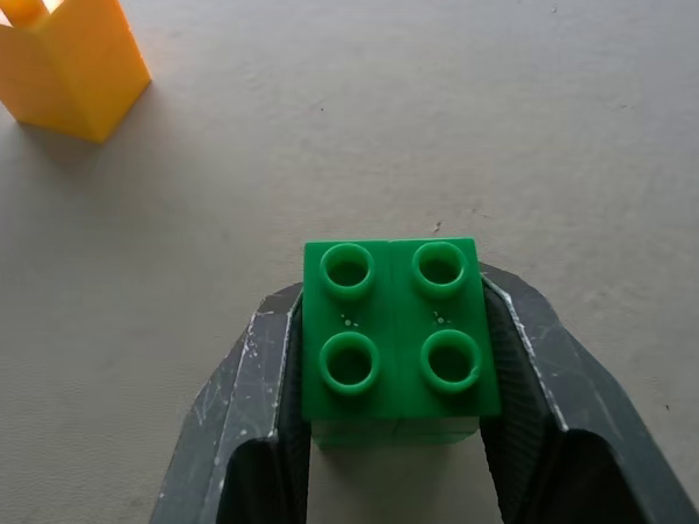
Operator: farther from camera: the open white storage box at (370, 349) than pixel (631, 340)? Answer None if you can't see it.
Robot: None
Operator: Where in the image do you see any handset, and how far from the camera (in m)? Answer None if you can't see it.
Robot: None
